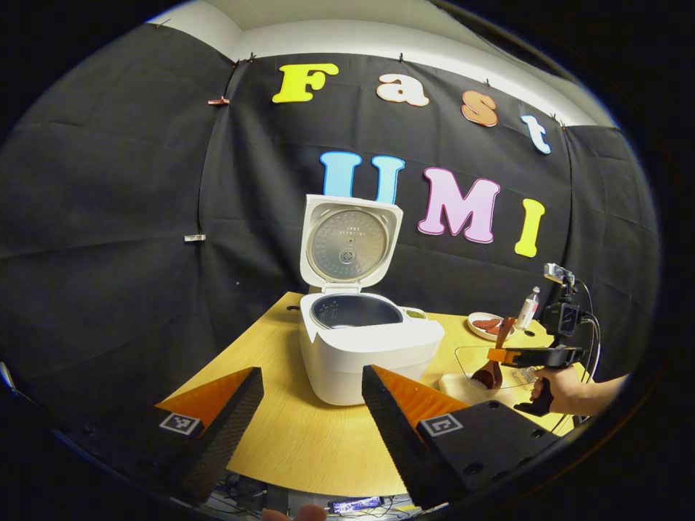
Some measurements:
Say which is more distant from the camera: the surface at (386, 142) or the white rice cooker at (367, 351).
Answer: surface at (386, 142)
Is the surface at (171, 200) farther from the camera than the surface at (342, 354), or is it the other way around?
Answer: surface at (171, 200)
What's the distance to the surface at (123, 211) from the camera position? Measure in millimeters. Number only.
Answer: 431
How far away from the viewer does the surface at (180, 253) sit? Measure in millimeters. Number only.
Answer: 720
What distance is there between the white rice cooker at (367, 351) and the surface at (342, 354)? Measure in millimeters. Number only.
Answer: 34
